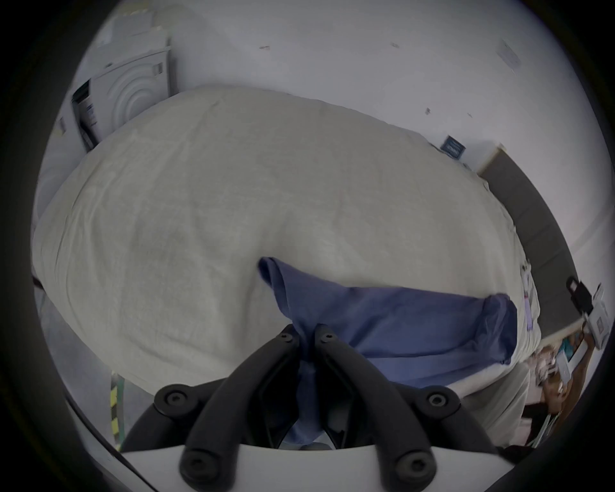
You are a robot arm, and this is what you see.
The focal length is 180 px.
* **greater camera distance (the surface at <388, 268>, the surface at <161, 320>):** The surface at <388, 268>
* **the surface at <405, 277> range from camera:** 11.5 inches
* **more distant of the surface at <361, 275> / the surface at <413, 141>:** The surface at <413, 141>
